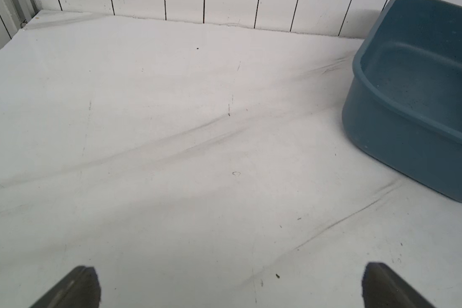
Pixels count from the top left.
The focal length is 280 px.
How deep is the dark teal storage box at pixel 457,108 relative to the fingertips, in the gripper's pointing direction? Answer: Estimated 21.5 cm.
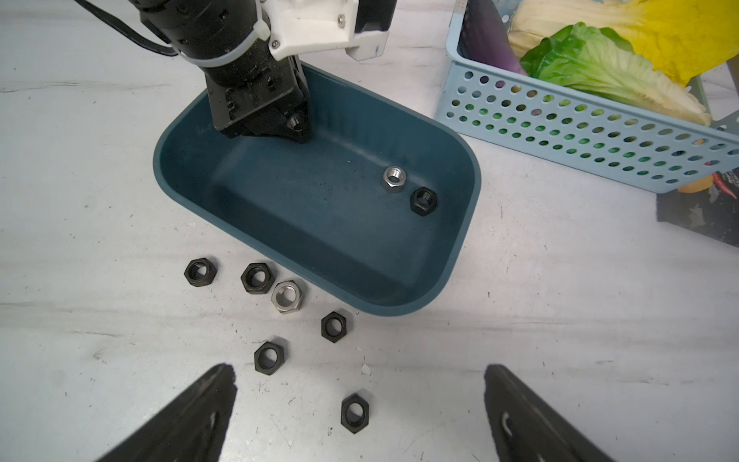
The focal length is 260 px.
How deep is the light blue perforated basket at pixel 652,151 relative to the fingertips, in the gripper's pointing direction? Answer: Estimated 19.7 cm.
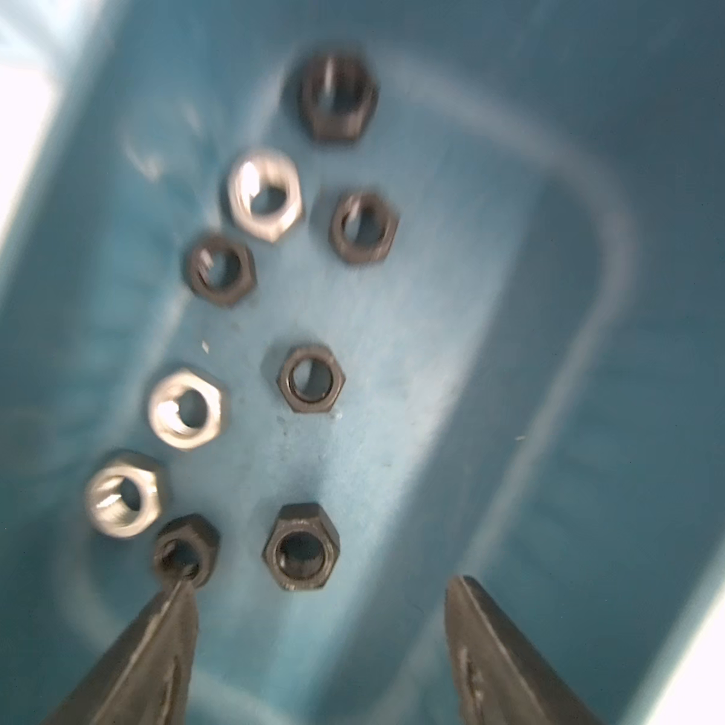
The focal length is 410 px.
How deep is the black nut at pixel 302,550 relative to the fingertips, in the gripper's pointing direction? Answer: Estimated 3.8 cm.
